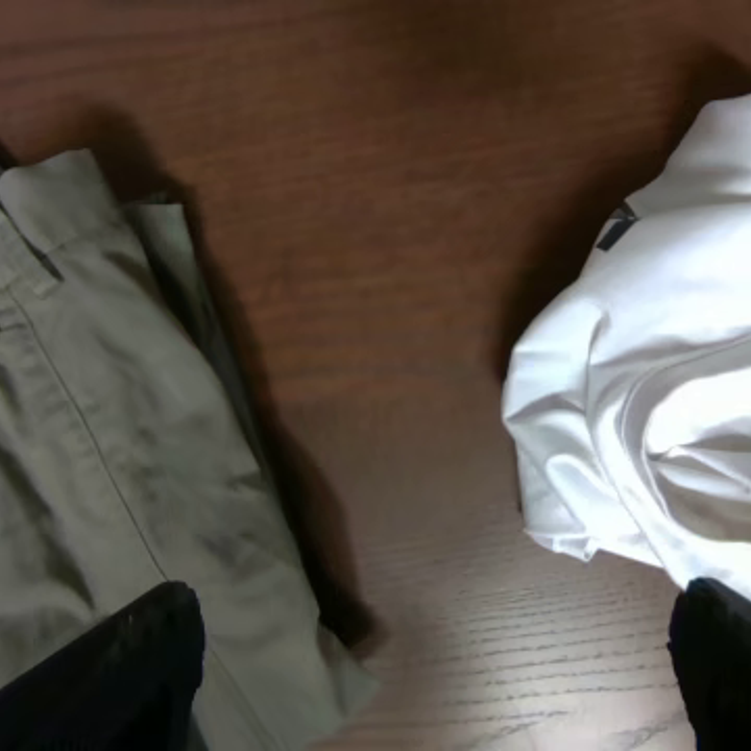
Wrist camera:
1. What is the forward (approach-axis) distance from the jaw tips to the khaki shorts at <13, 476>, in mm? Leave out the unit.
153
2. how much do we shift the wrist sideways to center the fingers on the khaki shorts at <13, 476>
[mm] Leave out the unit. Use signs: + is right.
-170
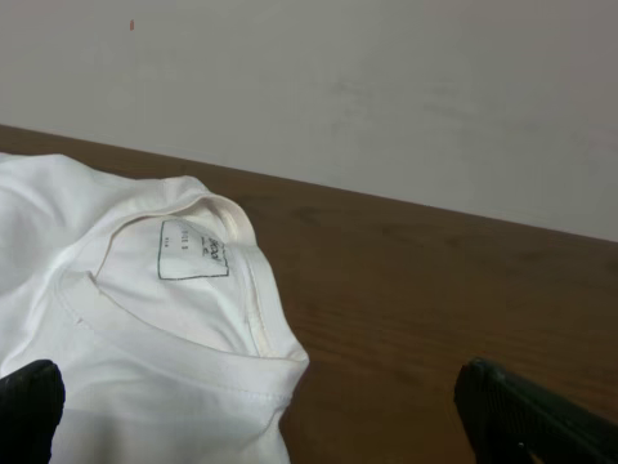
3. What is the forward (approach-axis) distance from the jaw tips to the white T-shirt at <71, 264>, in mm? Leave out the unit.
134
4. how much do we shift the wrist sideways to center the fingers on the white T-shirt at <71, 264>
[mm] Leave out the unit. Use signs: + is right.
-108
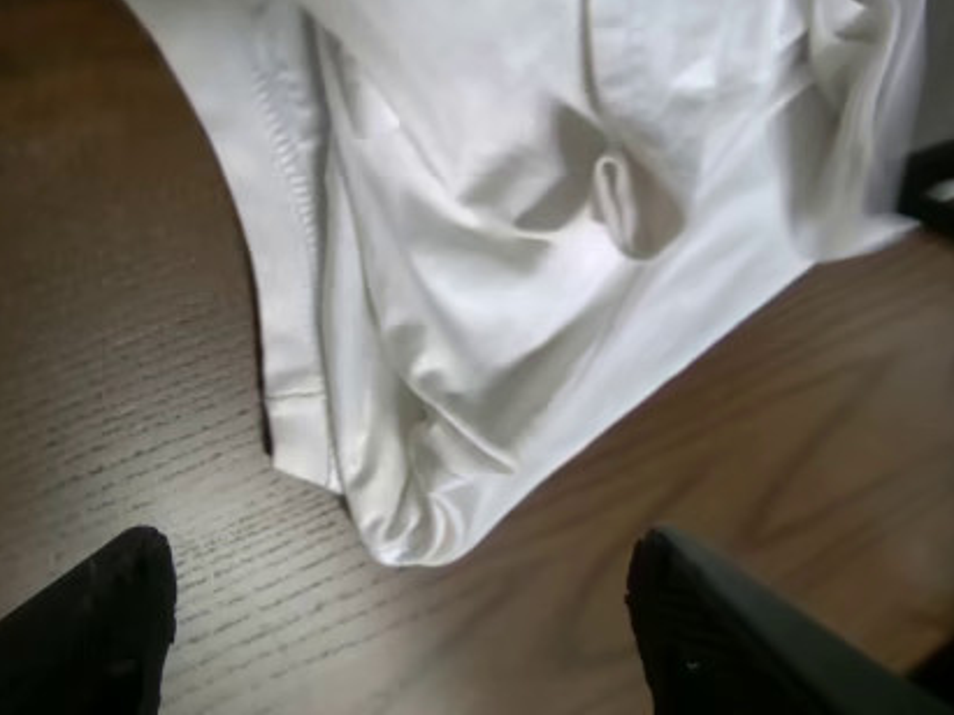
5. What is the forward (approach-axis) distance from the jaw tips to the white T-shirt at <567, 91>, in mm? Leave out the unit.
148
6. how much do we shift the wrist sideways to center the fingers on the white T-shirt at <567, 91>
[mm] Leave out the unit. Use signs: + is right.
47
